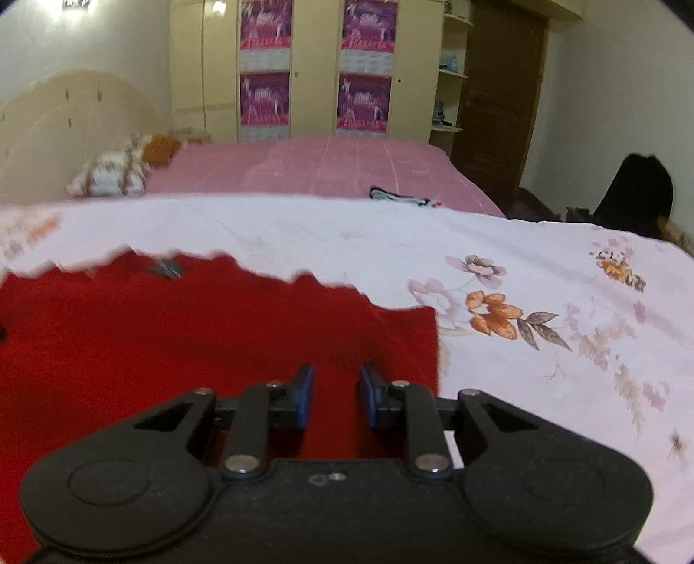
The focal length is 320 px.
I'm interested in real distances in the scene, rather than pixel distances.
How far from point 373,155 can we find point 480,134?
1.892 m

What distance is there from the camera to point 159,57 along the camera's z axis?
1.681 meters

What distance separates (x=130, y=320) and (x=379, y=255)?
22.3cm

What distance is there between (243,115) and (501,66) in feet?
7.824

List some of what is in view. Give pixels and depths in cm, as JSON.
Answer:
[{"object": "pink bed", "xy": [325, 165], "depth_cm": 126.8}, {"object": "pillow", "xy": [109, 176], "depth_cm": 108.5}]

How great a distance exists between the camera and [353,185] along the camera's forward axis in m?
1.085

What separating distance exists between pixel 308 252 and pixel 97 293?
196 millimetres

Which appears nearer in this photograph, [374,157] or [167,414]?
[167,414]

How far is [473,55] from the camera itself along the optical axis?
7.026ft

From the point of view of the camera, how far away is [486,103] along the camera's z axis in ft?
7.977

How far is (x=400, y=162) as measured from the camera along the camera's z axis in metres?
1.402

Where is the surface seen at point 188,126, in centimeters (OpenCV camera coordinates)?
(-126.4, -141.1, 221.5)

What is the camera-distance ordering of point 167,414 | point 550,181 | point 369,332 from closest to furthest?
point 167,414
point 369,332
point 550,181

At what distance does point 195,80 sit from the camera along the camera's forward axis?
1.968 meters

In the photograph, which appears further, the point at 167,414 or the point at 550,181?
the point at 550,181

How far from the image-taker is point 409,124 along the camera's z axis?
2249 millimetres

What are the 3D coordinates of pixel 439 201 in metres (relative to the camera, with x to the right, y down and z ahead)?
(0.335, -0.317, 1.024)

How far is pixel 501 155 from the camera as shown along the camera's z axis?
2758 millimetres
